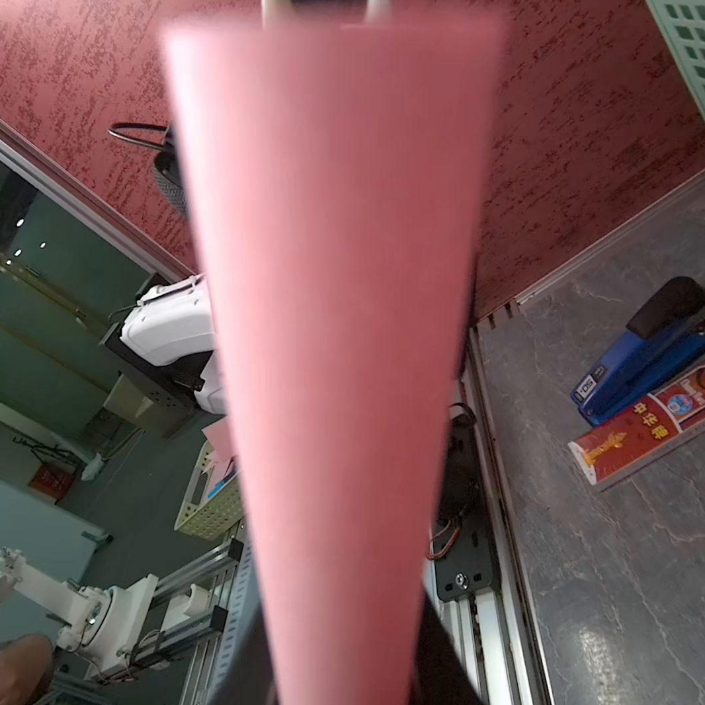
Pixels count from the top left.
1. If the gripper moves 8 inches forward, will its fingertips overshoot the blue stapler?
No
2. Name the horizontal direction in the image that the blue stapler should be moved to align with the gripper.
Left
